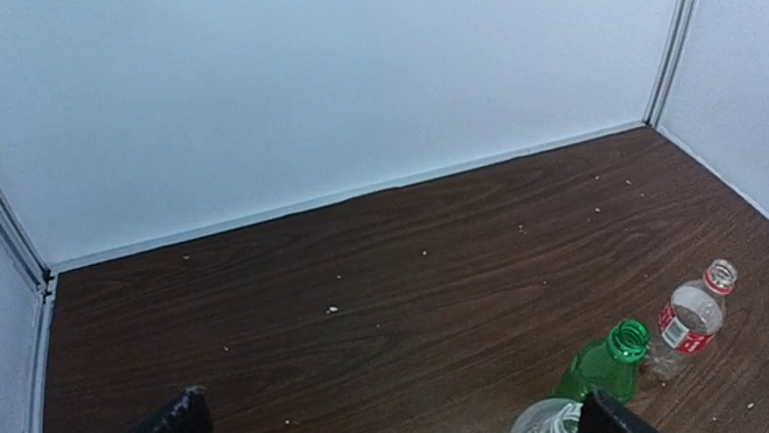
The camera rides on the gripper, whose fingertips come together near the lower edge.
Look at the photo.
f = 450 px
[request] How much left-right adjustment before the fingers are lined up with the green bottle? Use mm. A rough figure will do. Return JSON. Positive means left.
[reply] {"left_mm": -158}
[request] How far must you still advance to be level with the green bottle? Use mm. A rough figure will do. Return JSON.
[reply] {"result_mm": 148}
